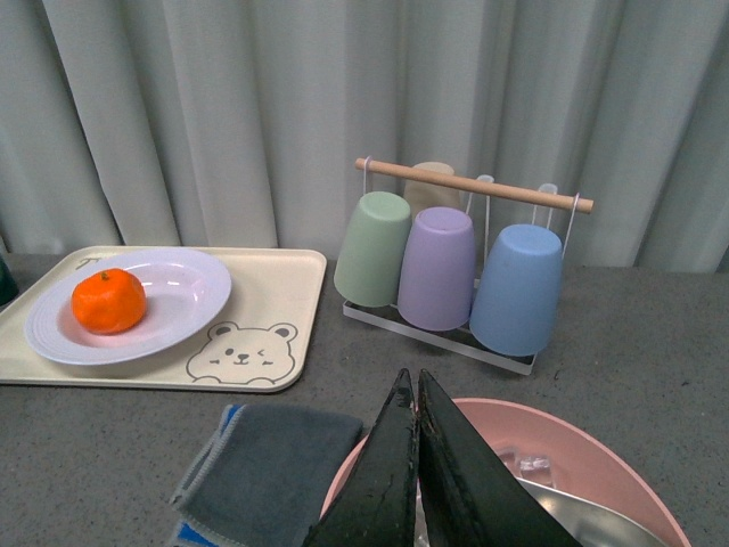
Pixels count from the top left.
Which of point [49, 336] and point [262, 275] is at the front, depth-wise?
point [49, 336]

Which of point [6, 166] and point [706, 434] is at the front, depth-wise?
point [706, 434]

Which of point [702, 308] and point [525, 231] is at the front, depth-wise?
point [525, 231]

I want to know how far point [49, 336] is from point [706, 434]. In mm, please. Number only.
659

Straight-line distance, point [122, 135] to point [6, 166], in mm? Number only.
203

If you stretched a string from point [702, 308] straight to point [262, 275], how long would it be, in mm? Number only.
579

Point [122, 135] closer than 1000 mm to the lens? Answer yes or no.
yes

